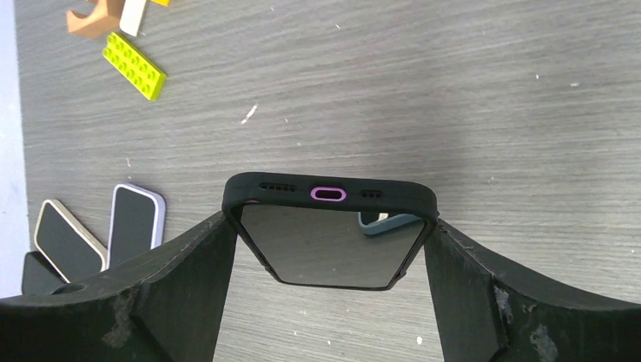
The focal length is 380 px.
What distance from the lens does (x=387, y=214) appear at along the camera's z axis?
0.121 metres

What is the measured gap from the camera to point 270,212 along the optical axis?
4.92 inches

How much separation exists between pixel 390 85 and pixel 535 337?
241 millimetres

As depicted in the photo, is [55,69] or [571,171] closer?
[571,171]

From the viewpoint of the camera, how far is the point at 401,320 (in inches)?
11.32

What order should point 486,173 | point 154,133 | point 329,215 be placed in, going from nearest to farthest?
point 329,215 → point 486,173 → point 154,133

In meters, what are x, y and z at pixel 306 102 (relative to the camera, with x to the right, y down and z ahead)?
(-0.012, -0.066, 0.320)

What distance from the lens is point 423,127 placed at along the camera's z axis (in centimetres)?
27.2

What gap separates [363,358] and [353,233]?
213 millimetres

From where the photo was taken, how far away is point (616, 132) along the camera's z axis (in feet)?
0.703

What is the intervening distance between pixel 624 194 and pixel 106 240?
1.706 ft

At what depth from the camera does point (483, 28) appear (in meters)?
0.248

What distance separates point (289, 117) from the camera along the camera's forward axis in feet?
1.081

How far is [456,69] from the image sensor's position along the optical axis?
0.258 metres

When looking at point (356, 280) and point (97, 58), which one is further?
point (97, 58)

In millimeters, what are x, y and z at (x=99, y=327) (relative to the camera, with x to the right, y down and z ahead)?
(-37, 24, 64)

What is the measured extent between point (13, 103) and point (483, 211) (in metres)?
0.667

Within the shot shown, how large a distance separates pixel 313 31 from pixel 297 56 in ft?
0.080

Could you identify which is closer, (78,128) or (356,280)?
(356,280)

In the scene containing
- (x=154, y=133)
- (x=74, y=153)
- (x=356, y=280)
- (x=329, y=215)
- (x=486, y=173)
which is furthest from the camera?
(x=74, y=153)

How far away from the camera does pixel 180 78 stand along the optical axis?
395 millimetres

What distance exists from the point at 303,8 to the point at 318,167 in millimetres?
136

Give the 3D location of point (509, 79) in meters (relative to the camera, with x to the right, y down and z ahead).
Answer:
(0.125, -0.067, 0.242)
